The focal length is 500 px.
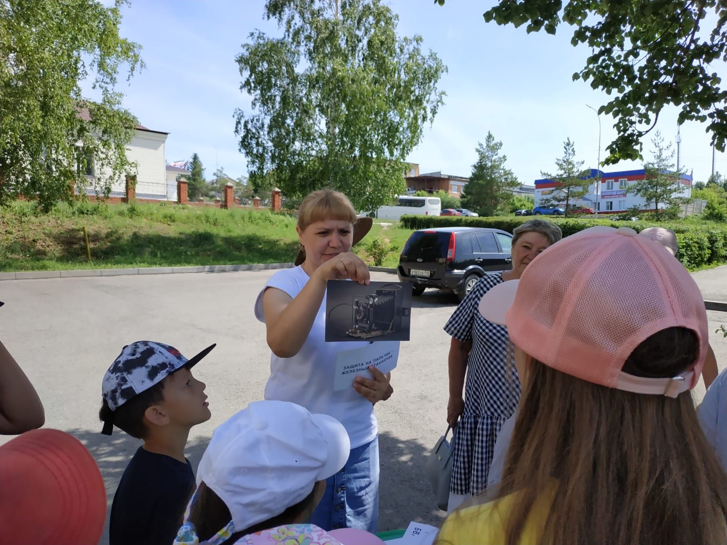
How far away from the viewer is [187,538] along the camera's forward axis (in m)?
1.24

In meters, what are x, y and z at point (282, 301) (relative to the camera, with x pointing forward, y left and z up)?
(1.90, 0.31, -0.11)

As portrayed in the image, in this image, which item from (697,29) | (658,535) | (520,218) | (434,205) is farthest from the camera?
(434,205)

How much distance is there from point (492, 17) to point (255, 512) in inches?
170

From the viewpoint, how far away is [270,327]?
6.06 feet

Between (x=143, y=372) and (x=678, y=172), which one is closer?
(x=143, y=372)

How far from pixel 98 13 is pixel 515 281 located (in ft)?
56.4

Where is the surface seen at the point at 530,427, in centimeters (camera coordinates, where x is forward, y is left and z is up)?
(96, -32, -30)

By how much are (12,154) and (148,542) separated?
16.2m

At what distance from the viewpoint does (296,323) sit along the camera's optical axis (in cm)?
175

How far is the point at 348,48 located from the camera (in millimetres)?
20312

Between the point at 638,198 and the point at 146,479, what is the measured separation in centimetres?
5920

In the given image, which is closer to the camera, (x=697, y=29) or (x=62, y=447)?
(x=62, y=447)

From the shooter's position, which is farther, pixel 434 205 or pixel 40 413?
pixel 434 205

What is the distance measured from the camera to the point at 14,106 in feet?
42.3

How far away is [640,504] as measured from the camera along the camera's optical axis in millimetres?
836

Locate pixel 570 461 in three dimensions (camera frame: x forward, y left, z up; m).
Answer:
(0.89, -0.37, -0.33)

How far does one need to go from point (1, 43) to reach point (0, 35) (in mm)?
241

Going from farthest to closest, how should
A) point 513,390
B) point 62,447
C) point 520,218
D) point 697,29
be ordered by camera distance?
point 520,218, point 697,29, point 513,390, point 62,447

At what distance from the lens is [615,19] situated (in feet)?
14.4

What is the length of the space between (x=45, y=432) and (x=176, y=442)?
0.96m

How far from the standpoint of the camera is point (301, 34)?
2044 centimetres

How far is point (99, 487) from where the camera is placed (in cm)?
115
